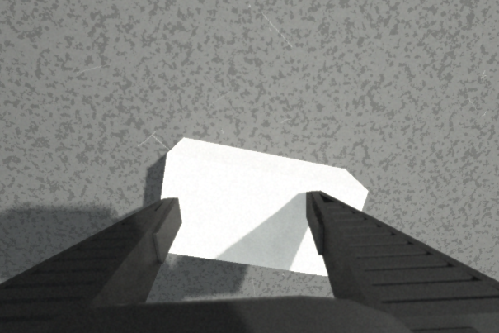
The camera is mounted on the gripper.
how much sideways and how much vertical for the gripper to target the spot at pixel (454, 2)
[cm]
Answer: 11.0cm to the right, 9.5cm up.
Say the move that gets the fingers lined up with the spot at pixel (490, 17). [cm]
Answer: 13.2cm to the right, 8.8cm up.
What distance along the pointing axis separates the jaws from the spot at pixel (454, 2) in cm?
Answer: 4.1cm.
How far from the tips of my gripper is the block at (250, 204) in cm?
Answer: 0.4cm.
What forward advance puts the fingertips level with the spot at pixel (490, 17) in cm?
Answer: 4.1cm.
